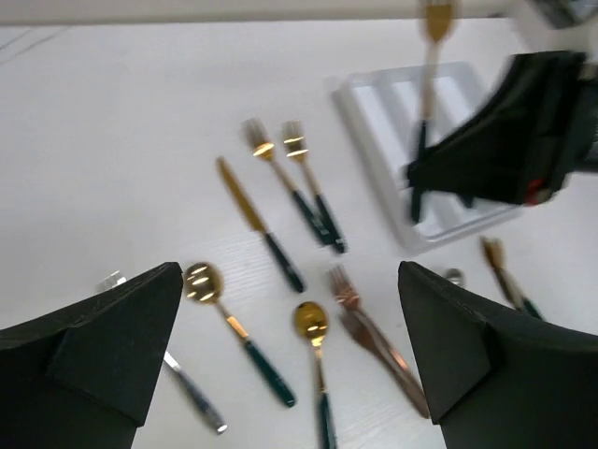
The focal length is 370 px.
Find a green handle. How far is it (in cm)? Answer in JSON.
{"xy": [277, 383], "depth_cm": 38.9}
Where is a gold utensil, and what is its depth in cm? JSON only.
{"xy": [348, 296], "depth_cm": 45.2}
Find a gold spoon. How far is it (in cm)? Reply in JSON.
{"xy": [202, 276], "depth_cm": 40.1}
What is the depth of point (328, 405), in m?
0.40
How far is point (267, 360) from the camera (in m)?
0.40
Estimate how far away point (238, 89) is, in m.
0.50
